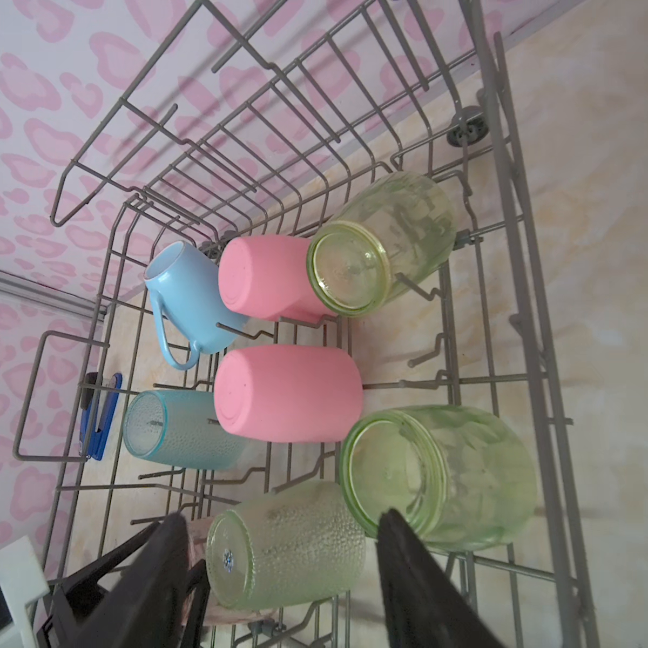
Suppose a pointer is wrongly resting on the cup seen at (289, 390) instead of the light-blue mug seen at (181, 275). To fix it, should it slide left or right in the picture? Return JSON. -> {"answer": "left"}
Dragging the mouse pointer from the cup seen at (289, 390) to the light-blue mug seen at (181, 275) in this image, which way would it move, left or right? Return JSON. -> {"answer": "left"}
